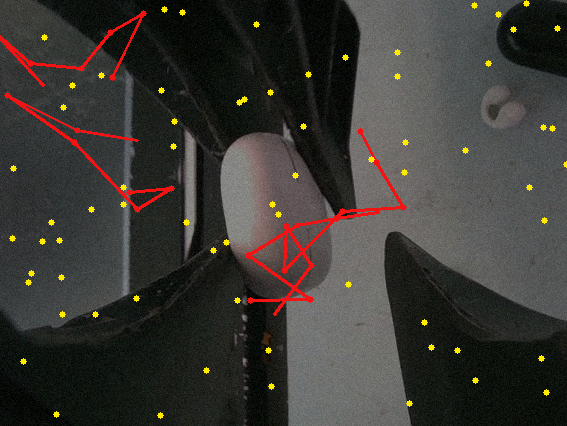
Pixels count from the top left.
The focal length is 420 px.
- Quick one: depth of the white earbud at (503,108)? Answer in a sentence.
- It's 25.6 cm away.
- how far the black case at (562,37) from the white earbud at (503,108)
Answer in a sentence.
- They're about 4.8 cm apart.
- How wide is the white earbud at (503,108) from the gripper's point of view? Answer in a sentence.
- It measures about 2.7 cm.
